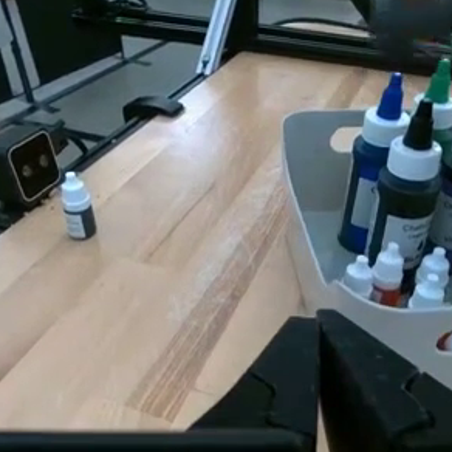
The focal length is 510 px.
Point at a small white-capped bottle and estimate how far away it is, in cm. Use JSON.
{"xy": [76, 203], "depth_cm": 33.6}
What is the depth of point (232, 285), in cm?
32.0
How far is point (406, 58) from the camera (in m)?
0.64
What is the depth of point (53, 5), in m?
2.51
